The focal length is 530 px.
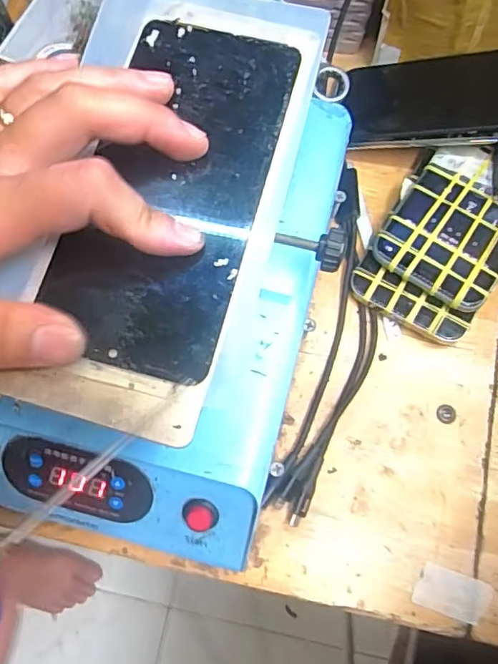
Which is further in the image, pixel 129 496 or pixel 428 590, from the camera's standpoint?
pixel 428 590

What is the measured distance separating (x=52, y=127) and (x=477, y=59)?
0.949 ft

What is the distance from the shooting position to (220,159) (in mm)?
220

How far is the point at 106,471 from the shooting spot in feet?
0.83

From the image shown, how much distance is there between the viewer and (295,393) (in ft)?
1.08

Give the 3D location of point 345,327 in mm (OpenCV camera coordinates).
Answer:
(61, -3, 340)

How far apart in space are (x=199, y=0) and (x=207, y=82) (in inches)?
1.82

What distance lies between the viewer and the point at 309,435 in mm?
320

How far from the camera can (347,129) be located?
11.46 inches

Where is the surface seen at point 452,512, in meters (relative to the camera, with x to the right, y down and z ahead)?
(0.117, 0.104, 0.306)

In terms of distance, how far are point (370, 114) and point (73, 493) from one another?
13.62 inches

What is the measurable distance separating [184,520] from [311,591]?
3.74 inches

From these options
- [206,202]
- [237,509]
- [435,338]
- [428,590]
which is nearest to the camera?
[206,202]

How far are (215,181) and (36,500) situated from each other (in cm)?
18.0

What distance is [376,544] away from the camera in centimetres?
30.3

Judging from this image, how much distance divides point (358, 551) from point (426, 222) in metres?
0.20

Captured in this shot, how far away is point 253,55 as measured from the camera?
232 mm

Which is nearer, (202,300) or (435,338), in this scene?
(202,300)

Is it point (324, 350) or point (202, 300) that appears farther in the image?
point (324, 350)

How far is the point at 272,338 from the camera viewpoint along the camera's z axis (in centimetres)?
25.4

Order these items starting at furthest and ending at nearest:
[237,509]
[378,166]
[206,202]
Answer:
[378,166] → [237,509] → [206,202]

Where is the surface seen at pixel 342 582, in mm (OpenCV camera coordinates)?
(52, 140, 298)

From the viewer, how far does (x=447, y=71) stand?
36.3 centimetres
